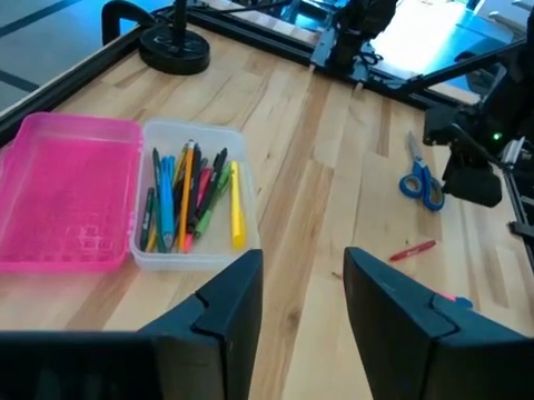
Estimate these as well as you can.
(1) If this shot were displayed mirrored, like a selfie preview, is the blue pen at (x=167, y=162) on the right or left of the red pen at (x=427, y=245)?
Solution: Right
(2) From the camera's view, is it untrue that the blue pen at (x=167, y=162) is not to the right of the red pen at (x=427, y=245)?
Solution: No
